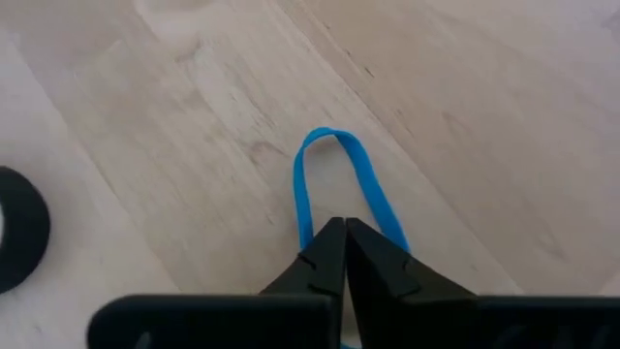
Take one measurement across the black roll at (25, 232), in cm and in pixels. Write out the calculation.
Actual size ≈ 3.1 cm
Endpoints: (25, 178), (25, 279)
Size in pixels = 279 − 178 = 101 px
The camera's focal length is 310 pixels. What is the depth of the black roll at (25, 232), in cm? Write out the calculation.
Depth = focal length × actual size / size in pixels = 310 × 3.1 / 101 = 9.5 cm
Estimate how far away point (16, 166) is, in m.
0.10
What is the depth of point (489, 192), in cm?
9.5
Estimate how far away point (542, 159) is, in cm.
9.5
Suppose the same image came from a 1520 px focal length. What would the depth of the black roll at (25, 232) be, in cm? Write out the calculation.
Depth = focal length × actual size / size in pixels = 1520 × 3.1 / 101 = 46.7 cm
